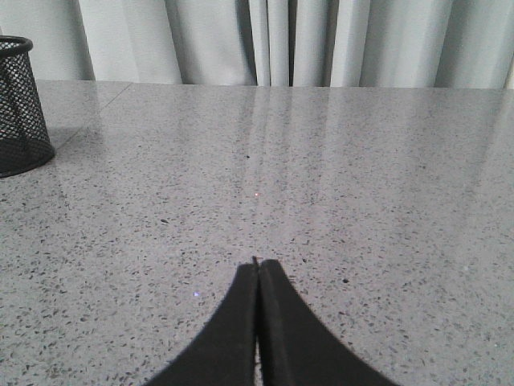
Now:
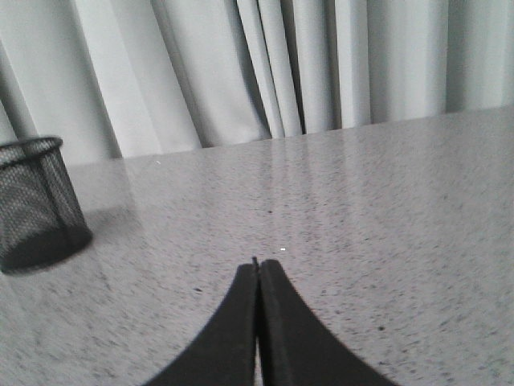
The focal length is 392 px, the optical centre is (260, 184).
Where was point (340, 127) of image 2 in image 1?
[328, 85]
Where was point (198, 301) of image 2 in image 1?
[163, 231]
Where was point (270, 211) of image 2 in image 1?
[247, 156]
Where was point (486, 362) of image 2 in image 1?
[444, 323]
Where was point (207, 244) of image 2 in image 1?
[178, 178]
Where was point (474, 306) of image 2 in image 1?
[438, 271]
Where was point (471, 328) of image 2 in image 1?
[433, 290]
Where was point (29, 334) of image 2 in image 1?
out of view
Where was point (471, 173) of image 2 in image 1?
[451, 148]
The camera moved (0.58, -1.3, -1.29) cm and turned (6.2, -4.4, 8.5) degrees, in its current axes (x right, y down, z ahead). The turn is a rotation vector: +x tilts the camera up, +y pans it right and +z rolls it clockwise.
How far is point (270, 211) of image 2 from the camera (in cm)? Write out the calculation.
Match in image 1: (247, 156)
Lens distortion: small
Corrected for the turn = (247, 156) rotated by (-6.2, 4.4, -8.5) degrees = (276, 198)
Shift in y = 198 - 211 = -13 px
Pixels from centre = 198 - 184 = 14 px
Depth = (focal length * move down - pixels from centre * move ahead) / shift = (392 * (-1.3) - 14 * (-1.29)) / (-13) = (-509.6 - (-18.06)) / (-13) = -491.54 / (-13) = 37.8 cm
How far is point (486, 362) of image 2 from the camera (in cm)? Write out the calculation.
Match in image 1: (444, 323)
Lens distortion: small
Corrected for the turn = (444, 323) rotated by (-6.2, 4.4, -8.5) degrees = (515, 346)
Shift in x = 515 - 486 = 29 px
Pixels from centre = 515 - 260 = 255 px
Depth = (focal length * move right - pixels from centre * move ahead) / shift = (392 * 0.58 - 255 * (-1.29)) / 29 = (227.36 - (-328.95)) / 29 = 556.31 / 29 = 19.2 cm
